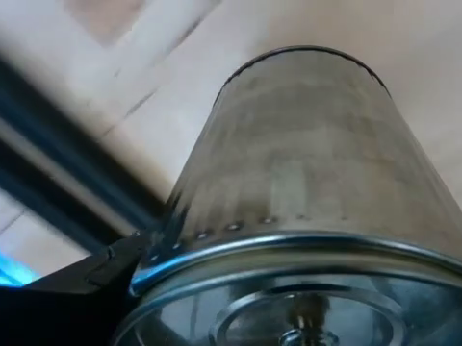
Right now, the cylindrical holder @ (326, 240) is 5.9 cm from the gripper tips.
